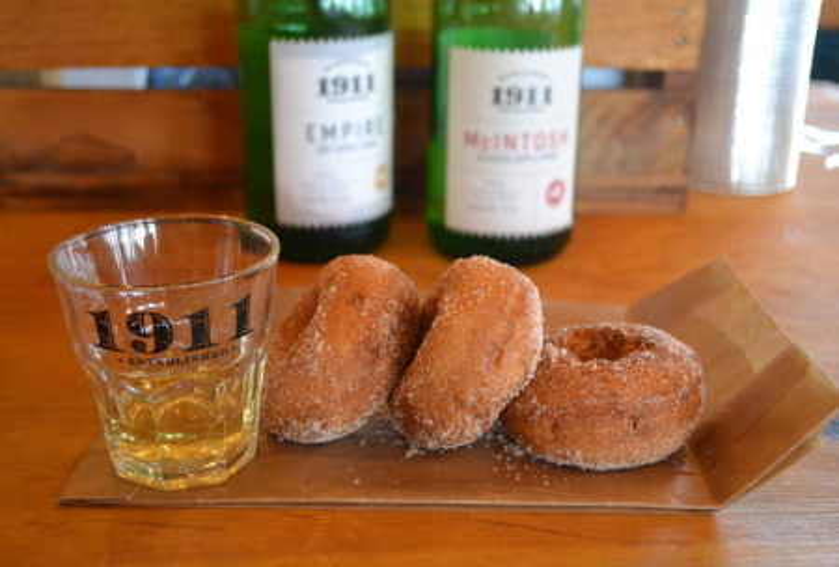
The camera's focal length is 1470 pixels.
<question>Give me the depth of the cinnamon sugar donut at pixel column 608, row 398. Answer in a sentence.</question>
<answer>As far as I can tell, the cinnamon sugar donut at pixel column 608, row 398 is 21.0 inches from the camera.</answer>
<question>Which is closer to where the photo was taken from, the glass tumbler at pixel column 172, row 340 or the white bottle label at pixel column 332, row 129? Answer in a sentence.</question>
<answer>Of the glass tumbler at pixel column 172, row 340 and the white bottle label at pixel column 332, row 129, the shallower in depth is the glass tumbler.</answer>
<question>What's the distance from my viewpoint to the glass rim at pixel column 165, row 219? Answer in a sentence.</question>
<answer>The distance between the camera and the glass rim at pixel column 165, row 219 comes out to 22.5 inches.</answer>
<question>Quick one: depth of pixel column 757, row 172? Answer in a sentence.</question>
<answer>The distance from the camera to pixel column 757, row 172 is 33.8 inches.</answer>
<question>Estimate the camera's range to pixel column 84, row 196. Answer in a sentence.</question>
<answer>As far as I can tell, pixel column 84, row 196 is 33.1 inches from the camera.</answer>
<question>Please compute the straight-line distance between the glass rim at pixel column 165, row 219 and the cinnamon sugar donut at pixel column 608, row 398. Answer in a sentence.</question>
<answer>The distance from the glass rim at pixel column 165, row 219 to the cinnamon sugar donut at pixel column 608, row 398 is 7.3 inches.</answer>
